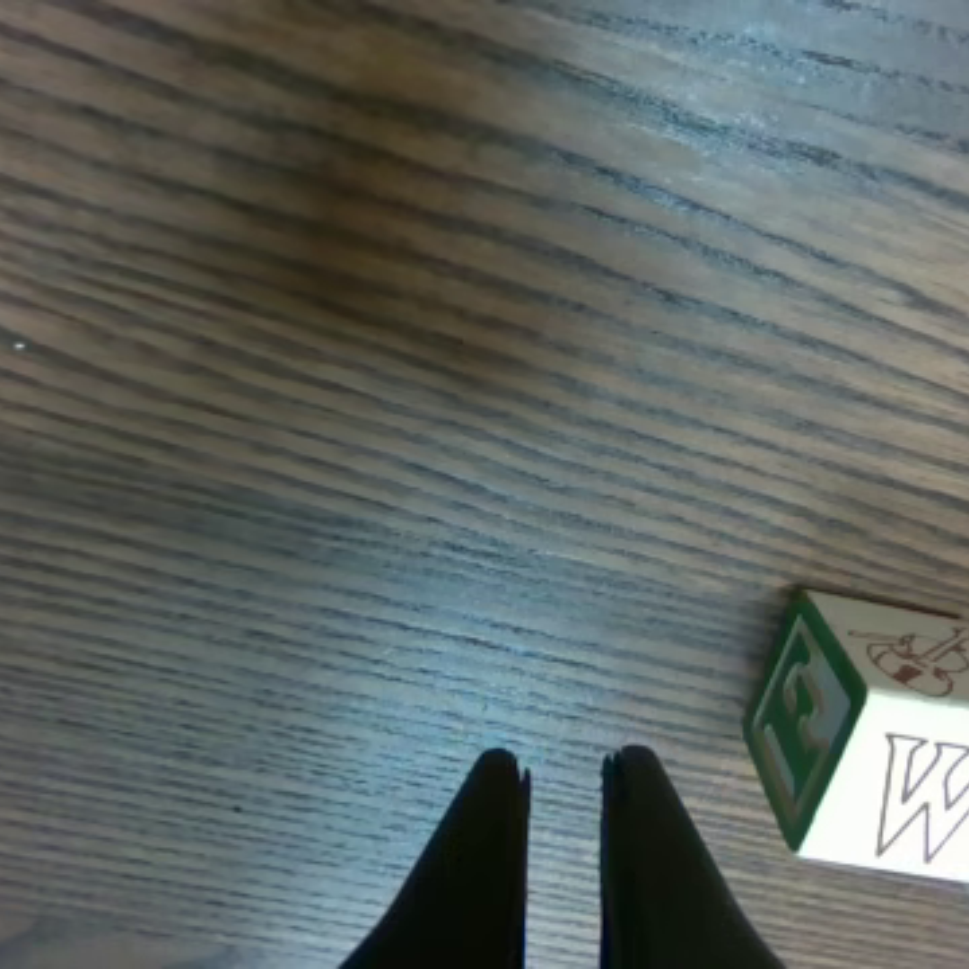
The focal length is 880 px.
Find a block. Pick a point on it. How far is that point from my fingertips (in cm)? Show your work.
Where the fingertips would meet: pixel (544, 795), depth ≈ 9.5 cm
Block: pixel (905, 730), depth ≈ 11.5 cm
Forward = object depth - fingertip depth = 11.5 - 9.5 = 2.0 cm
Right of the fingertips ≈ 4.8 cm
Down from the fingertips ≈ -0.1 cm
Total distance = √(forward² + right² + down²) = √(2.0² + 4.8² + (-0.1)²) = 5.2 cm
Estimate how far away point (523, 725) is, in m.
0.147
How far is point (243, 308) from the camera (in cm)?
11.9
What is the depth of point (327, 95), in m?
0.110
